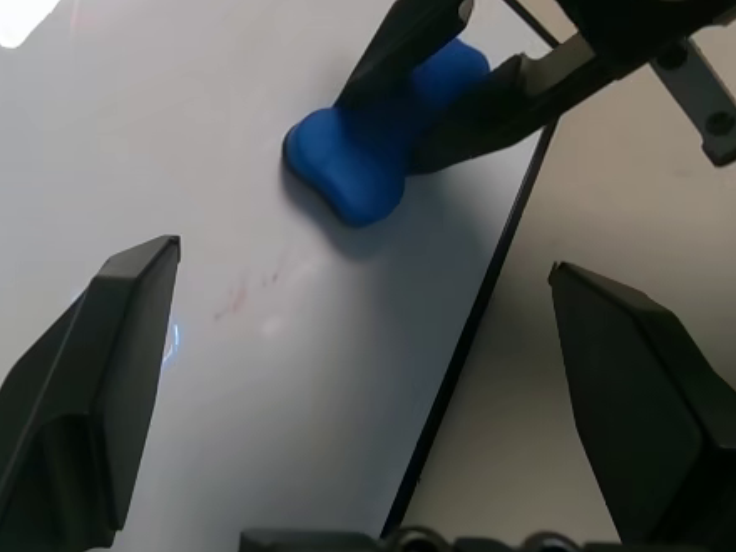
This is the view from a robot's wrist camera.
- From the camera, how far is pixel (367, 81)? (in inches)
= 8.9
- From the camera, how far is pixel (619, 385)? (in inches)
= 4.1
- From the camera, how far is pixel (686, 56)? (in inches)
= 7.3
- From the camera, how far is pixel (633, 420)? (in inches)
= 3.9
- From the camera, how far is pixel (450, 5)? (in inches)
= 7.5
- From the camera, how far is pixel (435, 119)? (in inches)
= 9.7
